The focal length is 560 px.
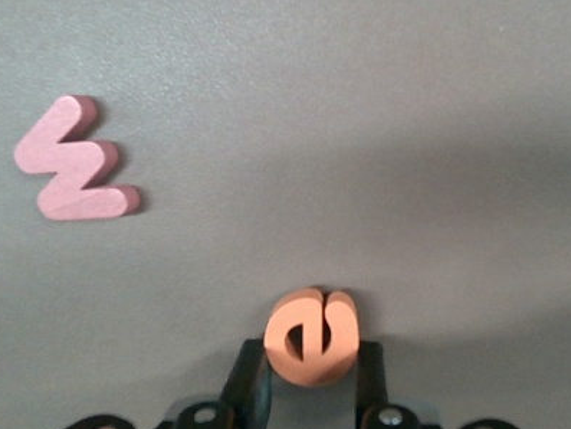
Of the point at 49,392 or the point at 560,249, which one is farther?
the point at 49,392

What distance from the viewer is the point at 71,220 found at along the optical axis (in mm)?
171

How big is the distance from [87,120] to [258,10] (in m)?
0.056

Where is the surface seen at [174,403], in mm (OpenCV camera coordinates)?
(-32, 56, 175)

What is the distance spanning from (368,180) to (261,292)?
0.148ft

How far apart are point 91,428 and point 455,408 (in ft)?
0.324

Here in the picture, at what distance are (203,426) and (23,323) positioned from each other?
3.36 inches

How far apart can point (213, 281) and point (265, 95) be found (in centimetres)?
5.6

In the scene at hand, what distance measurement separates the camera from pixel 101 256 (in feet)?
0.561

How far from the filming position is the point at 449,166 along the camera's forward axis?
15.0cm

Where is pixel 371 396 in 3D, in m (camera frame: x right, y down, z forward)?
(0.020, 0.042, 0.130)

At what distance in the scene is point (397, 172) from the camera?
152 millimetres

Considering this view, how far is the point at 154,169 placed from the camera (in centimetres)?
16.4

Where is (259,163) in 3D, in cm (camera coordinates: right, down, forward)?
(-0.7, -1.5, 15.8)

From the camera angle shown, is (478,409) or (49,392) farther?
(49,392)

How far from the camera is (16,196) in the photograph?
0.172 meters

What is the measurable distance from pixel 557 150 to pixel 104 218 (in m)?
0.130

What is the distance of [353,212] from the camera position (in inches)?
6.16

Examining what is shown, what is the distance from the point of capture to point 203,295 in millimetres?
168

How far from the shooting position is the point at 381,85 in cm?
14.9

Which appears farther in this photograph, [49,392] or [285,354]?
[49,392]
